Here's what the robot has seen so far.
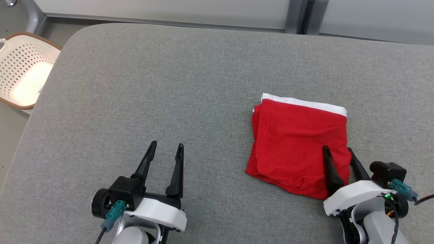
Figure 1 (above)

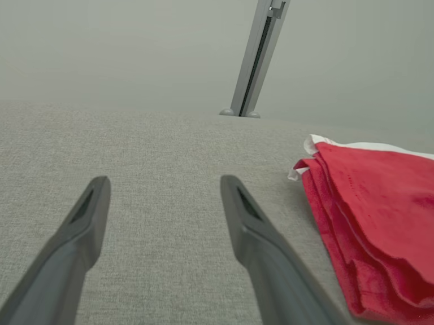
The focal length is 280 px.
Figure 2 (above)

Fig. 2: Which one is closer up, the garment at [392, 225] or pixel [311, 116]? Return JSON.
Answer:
{"value": "garment at [392, 225]"}
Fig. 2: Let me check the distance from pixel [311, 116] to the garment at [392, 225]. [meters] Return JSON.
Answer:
{"value_m": 0.645}
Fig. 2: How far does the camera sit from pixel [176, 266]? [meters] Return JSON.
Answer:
{"value_m": 0.182}
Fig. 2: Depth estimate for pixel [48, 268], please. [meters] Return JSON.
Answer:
{"value_m": 0.058}
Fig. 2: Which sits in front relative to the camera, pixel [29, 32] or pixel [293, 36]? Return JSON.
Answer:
{"value": "pixel [29, 32]"}
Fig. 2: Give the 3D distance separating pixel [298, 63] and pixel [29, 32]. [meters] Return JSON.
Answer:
{"value_m": 0.637}
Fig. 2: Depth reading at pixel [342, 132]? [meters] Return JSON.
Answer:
{"value_m": 0.452}
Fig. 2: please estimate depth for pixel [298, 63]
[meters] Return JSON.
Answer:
{"value_m": 0.719}
